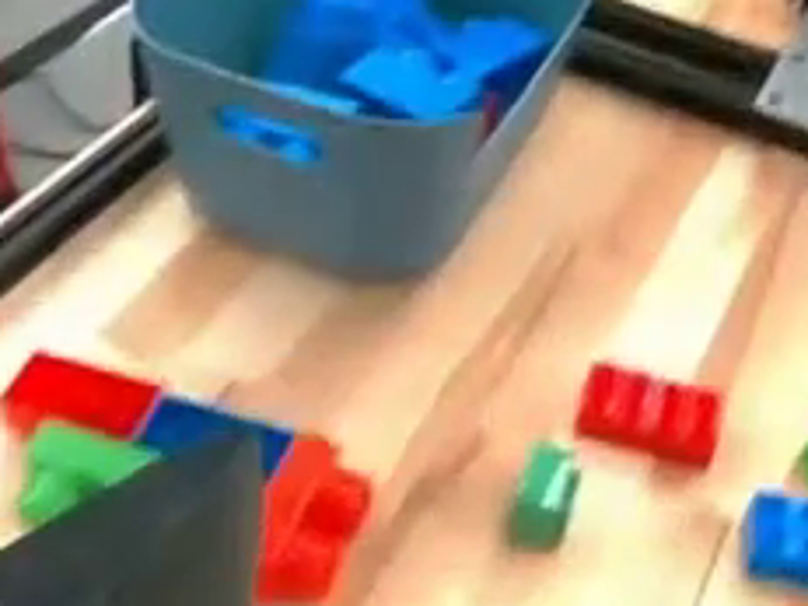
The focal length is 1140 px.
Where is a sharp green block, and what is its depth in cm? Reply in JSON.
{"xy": [554, 474], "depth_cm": 47.1}
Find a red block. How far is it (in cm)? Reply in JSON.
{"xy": [71, 394], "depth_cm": 48.9}
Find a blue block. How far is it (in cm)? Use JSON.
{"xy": [795, 555], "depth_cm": 46.7}
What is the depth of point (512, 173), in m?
0.66
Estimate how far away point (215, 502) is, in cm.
8.9
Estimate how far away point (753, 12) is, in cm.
80.9
